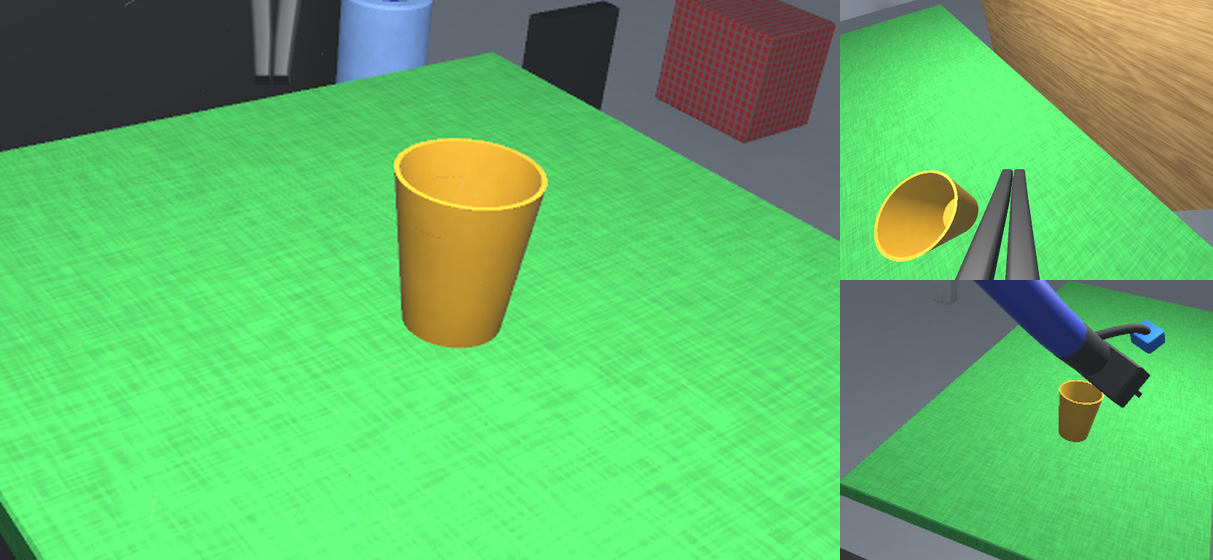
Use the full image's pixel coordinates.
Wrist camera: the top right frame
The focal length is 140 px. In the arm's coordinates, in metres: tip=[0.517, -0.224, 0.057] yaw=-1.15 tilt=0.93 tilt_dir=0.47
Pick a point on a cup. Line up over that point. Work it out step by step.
Cup: at (923, 216)
Going straight down, the gripper lands at: (1026, 199)
Error right in the image ≈ -0.145 m
Error up in the image ≈ -0.027 m
Image right, in the arm's axes = (cos(yaw), sin(yaw)) = (cos(-1.15), sin(-1.15)) = (0.408, -0.913)
Image up, in the arm's axes = (-sin(yaw), cos(yaw)) = (0.913, 0.408)
Move = error right × image right + error up × image up = -0.145 × (0.408, -0.913) + (-0.027) × (0.913, 0.408) = (-0.084, 0.121) m
New position = tip + move = (0.517, -0.224) + (-0.084, 0.121) = (0.433, -0.103) m
Length of the move = √((-0.084)² + 0.121²) = 0.147 m
Lined up before the move (within 0.02 m)? 0.147 ≥ 0.02, so no
